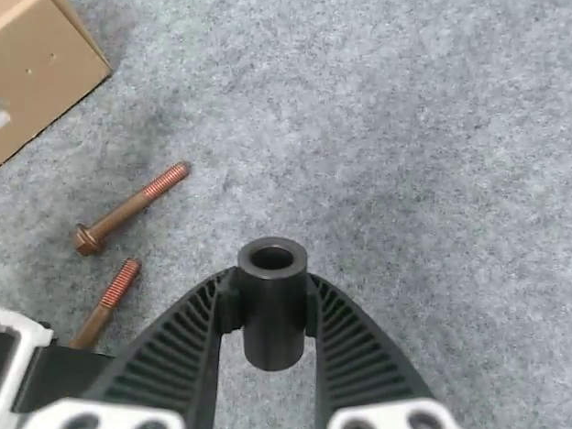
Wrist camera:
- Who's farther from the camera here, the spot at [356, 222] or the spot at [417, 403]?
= spot at [356, 222]
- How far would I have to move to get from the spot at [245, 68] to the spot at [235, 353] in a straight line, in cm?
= 17.7
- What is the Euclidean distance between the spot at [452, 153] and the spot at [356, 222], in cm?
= 6.8
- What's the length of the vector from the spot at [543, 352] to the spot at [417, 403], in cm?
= 15.5
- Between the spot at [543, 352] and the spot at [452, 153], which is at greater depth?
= spot at [452, 153]
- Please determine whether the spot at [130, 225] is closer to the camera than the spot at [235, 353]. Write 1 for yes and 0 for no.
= 0
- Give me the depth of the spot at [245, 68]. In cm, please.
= 27.2
